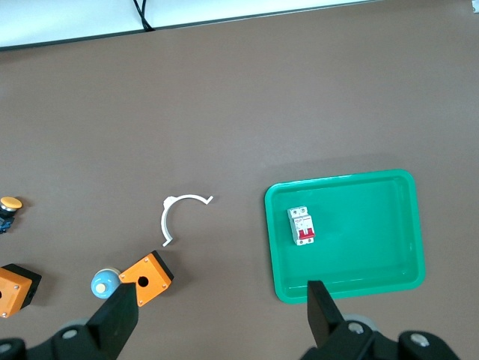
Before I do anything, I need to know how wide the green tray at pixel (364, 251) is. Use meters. 0.332 meters
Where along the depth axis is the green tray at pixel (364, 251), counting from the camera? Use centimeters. 65.3 centimeters
